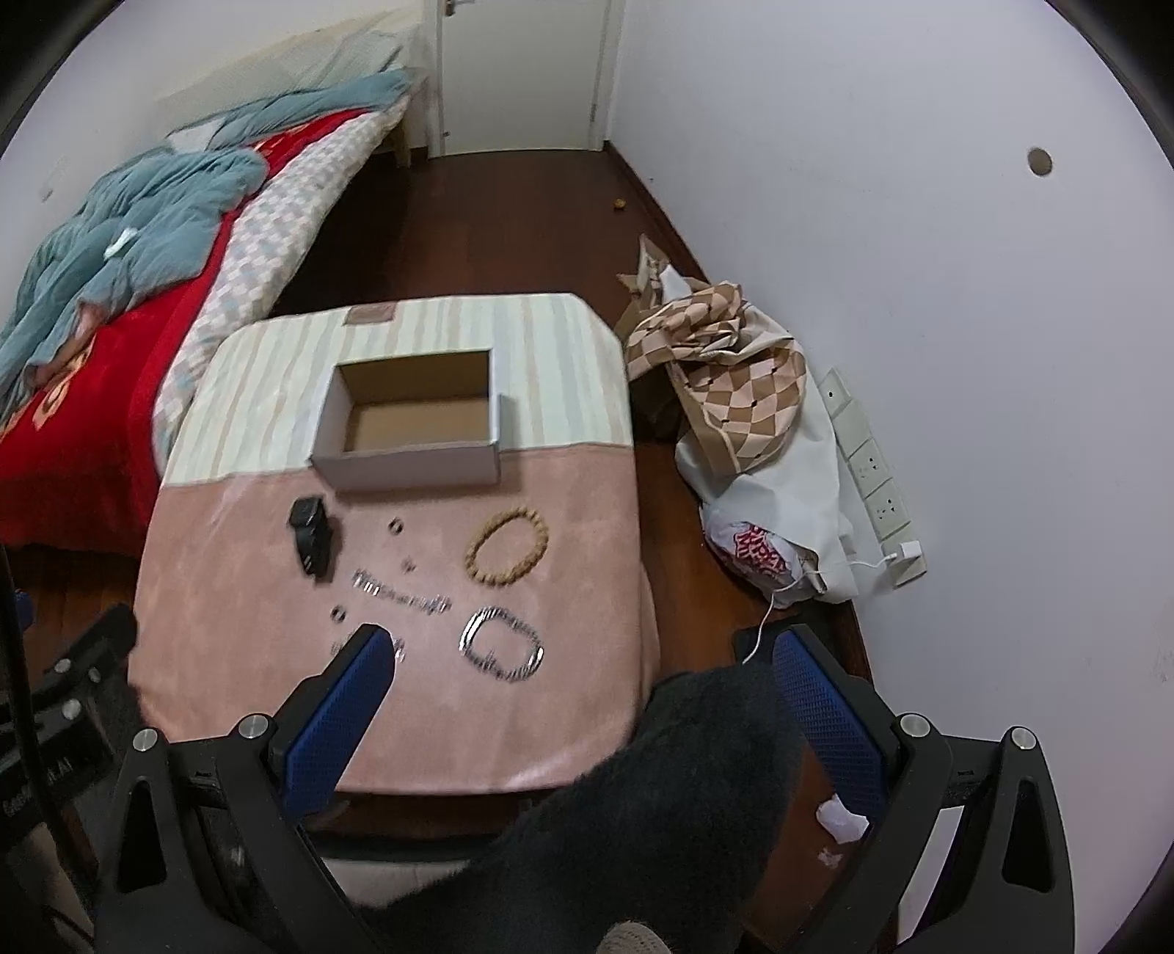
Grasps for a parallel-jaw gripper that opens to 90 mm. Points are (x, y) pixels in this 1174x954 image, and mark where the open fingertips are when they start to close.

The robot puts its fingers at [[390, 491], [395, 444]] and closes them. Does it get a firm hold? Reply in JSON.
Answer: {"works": true}

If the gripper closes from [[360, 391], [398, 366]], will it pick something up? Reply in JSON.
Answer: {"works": false, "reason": "off_balance"}

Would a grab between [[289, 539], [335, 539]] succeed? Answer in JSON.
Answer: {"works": true}

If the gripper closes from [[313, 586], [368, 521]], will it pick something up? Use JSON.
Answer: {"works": false, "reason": "misses"}

